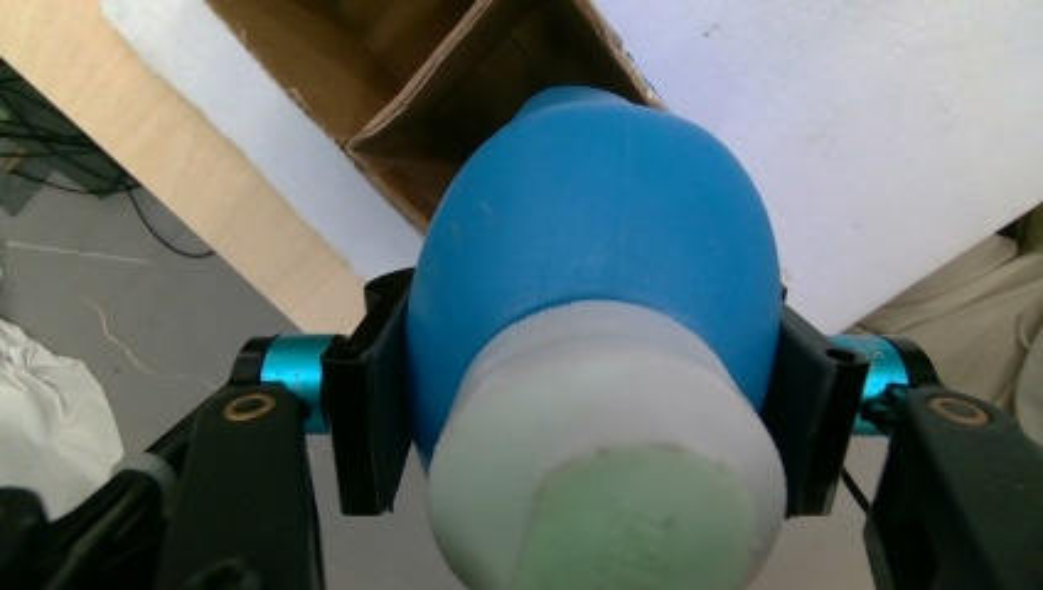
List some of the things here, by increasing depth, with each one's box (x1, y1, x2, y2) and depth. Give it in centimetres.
- cardboard box: [209, 0, 662, 229], 18.8 cm
- black cable: [0, 125, 93, 150], 118.1 cm
- white plastic bag: [0, 320, 123, 519], 150.3 cm

